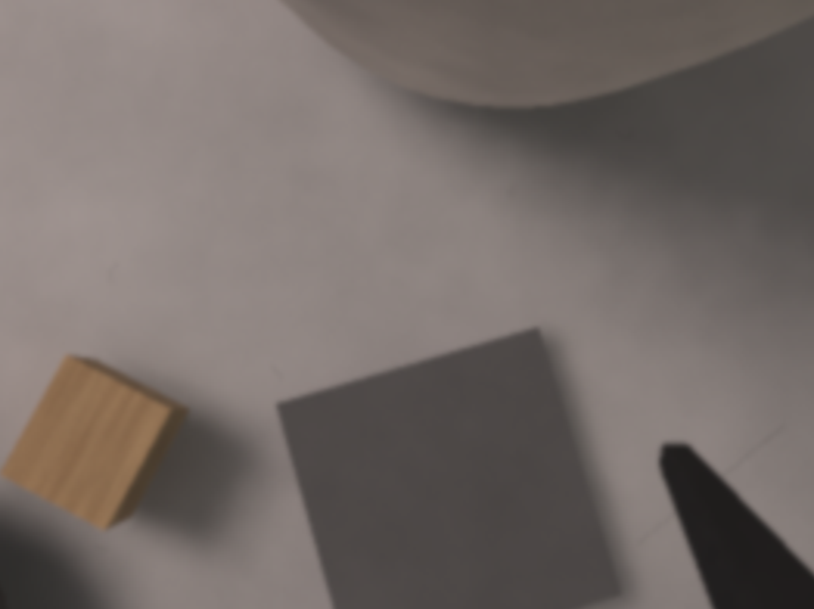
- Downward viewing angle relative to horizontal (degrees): 84
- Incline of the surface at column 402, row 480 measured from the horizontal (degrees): 0
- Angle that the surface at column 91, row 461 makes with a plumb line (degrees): 90
